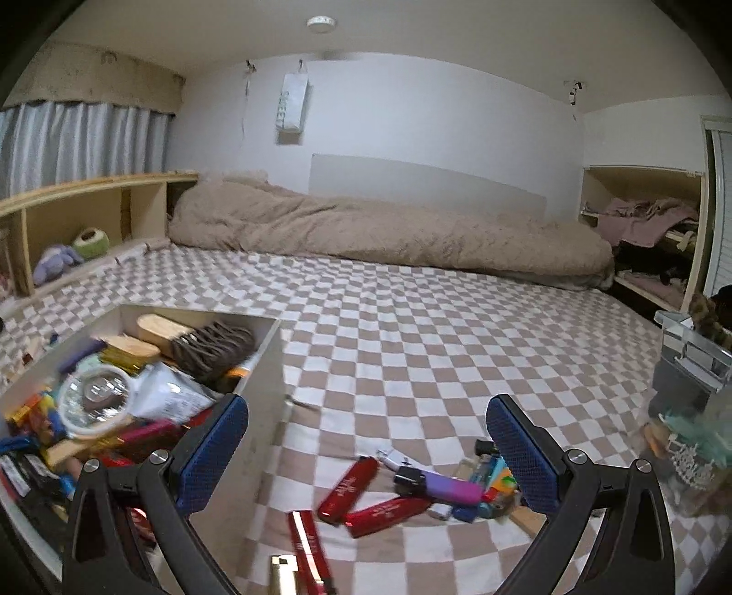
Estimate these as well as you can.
(1) I want to know how far the spot at pixel 234,104 is from the camera. Roughly is fine. Tell me briefly.
Solution: About 101 cm.
(2) I'd like the distance from the camera to the spot at pixel 381,86. Roughly is fine. Tell me briefly.
Solution: About 98 cm from the camera.
(3) What is the distance between the camera and the spot at pixel 232,415? Roughly is fine. Tell me briefly.
Solution: 9 cm from the camera.
(4) Work out which of the spot at pixel 196,253 and the spot at pixel 392,451 is closer to the camera. Tell me briefly.
Solution: The spot at pixel 392,451 is nearer.
